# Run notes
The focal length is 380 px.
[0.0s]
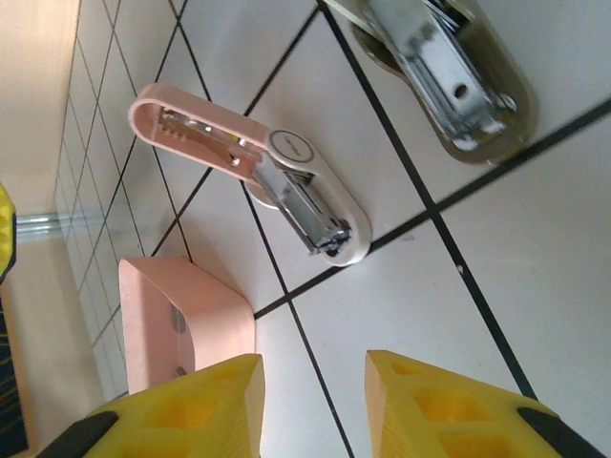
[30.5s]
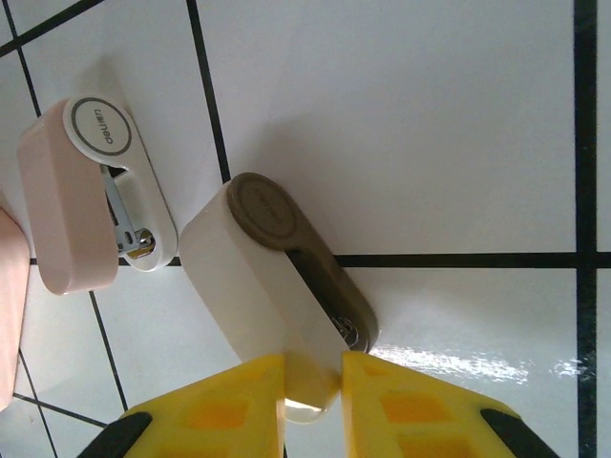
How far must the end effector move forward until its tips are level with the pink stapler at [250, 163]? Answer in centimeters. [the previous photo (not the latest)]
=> approx. 10.0 cm
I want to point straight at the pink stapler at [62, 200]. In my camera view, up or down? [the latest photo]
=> up
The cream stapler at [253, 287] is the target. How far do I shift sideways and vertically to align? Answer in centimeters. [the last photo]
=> left 1.5 cm / up 2.0 cm
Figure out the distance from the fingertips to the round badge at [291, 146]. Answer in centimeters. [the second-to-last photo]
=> approx. 10.2 cm
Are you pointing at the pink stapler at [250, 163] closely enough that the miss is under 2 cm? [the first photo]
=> no
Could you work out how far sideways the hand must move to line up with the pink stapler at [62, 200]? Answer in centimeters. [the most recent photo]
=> left 7.7 cm
